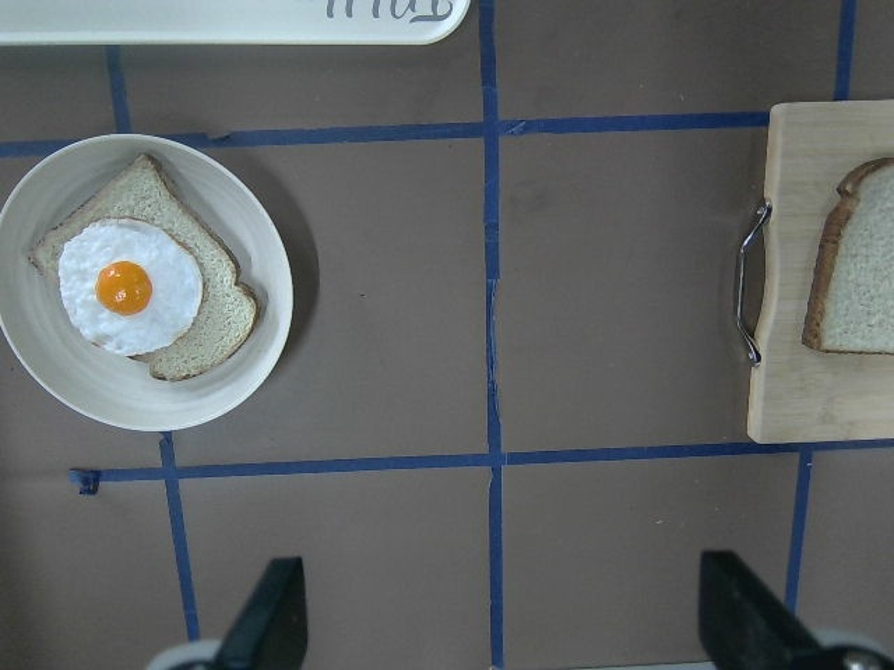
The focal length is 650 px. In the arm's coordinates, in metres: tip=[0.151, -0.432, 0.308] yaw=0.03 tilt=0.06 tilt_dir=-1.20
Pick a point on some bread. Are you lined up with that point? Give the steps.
Bread: pixel (865, 257)
Going straight down, the gripper lands at: (459, 344)
Gap right in the image ≈ 0.273 m
Gap up in the image ≈ 0.058 m
Image right, in the arm's axes = (cos(yaw), sin(yaw)) = (cos(0.03), sin(0.03)) = (1.000, 0.030)
Image up, in the arm's axes = (-sin(yaw), cos(yaw)) = (-0.030, 1.000)
Move = gap right × image right + gap up × image up = 0.273 × (1.000, 0.030) + 0.058 × (-0.030, 1.000) = (0.271, 0.066) m
New position = tip + move = (0.151, -0.432) + (0.271, 0.066) = (0.422, -0.366) m
Length of the move = √(0.271² + 0.066²) = 0.279 m
Lined up (within 0.02 m)? 0.279 ≥ 0.02, so no
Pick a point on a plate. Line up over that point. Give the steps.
Plate: pixel (84, 398)
Going straight down, the gripper lands at: (459, 344)
Gap right in the image ≈ -0.260 m
Gap up in the image ≈ -0.027 m
Image right, in the arm's axes = (cos(yaw), sin(yaw)) = (cos(0.03), sin(0.03)) = (1.000, 0.030)
Image up, in the arm's axes = (-sin(yaw), cos(yaw)) = (-0.030, 1.000)
Move = gap right × image right + gap up × image up = -0.260 × (1.000, 0.030) + (-0.027) × (-0.030, 1.000) = (-0.259, -0.035) m
New position = tip + move = (0.151, -0.432) + (-0.259, -0.035) = (-0.108, -0.467) m
Length of the move = √((-0.259)² + (-0.035)²) = 0.261 m
Lined up before moving (within 0.02 m)? 0.261 ≥ 0.02, so no
